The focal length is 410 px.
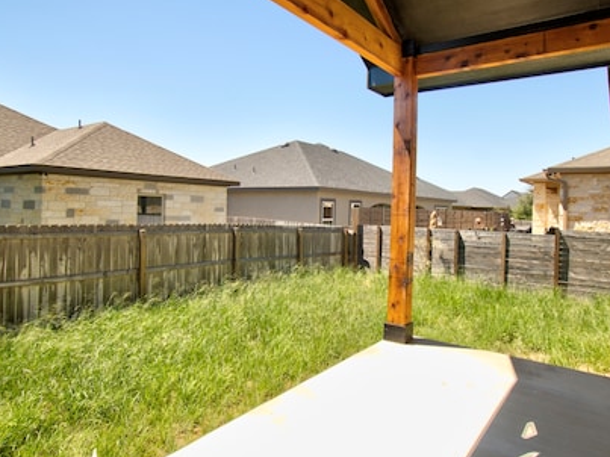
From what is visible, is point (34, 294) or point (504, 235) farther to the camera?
point (504, 235)

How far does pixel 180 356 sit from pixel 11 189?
8.24 metres

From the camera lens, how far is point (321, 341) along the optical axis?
14.5ft

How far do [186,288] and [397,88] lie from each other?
4.78m

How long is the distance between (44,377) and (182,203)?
8226 mm

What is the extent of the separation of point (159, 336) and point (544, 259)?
668 centimetres

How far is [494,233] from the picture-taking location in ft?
26.2

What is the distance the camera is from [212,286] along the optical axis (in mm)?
7165

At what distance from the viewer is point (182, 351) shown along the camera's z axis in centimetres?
399

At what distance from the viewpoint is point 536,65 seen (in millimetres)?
4054

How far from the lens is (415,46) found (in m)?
4.01

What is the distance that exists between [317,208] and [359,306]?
11.1 meters

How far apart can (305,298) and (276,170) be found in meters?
12.8

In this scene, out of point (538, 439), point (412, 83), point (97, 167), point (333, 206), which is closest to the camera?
point (538, 439)

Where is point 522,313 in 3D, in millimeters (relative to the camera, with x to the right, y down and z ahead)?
(3100, 1200, 5726)

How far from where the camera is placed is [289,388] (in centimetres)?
349

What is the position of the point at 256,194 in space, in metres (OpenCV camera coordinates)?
(-2.13, -1.57, 18.41)

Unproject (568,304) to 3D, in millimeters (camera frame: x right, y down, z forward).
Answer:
(4197, 1203, 6385)

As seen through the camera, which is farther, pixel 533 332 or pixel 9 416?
pixel 533 332

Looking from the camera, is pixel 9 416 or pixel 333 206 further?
pixel 333 206

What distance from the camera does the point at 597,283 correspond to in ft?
22.7

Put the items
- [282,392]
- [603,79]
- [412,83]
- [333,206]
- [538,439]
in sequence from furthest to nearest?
[333,206] > [603,79] > [412,83] > [282,392] > [538,439]

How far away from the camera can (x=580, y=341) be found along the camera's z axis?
185 inches
